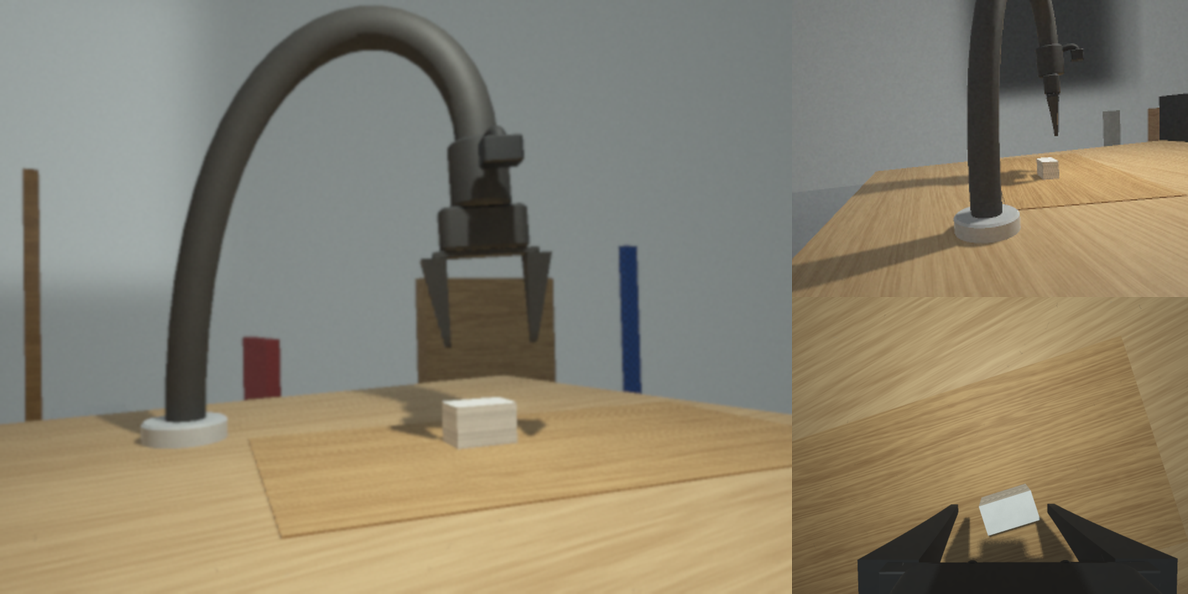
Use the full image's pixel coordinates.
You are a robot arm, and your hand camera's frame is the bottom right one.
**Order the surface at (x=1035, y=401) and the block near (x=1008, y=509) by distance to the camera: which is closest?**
The block near (x=1008, y=509).

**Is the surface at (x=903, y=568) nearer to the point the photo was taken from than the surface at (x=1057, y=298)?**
Yep.

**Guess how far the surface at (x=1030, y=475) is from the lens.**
Roughly 25.6 cm.

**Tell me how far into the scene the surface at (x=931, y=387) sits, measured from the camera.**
Roughly 26.5 cm.

